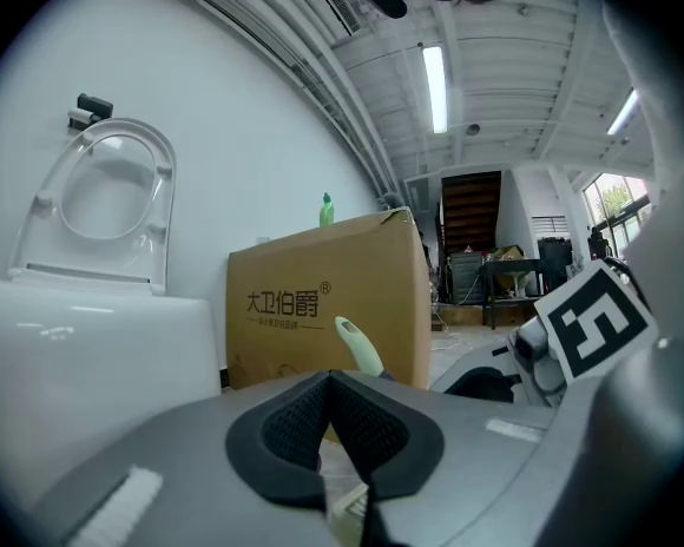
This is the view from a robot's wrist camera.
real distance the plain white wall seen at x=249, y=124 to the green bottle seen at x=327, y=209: 91.1 cm
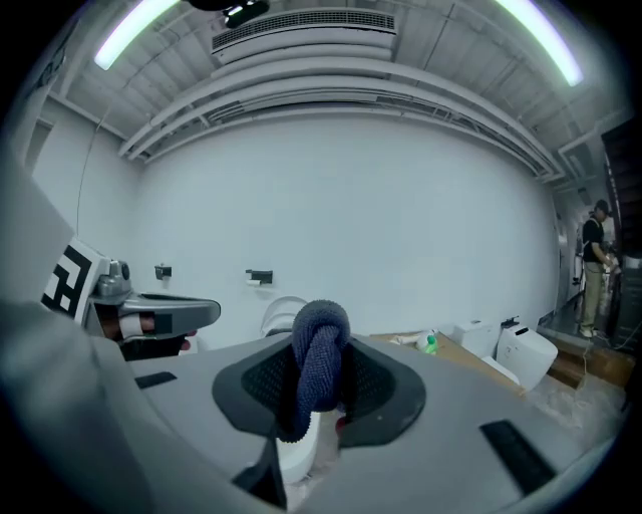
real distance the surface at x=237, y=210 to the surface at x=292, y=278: 69.3 cm
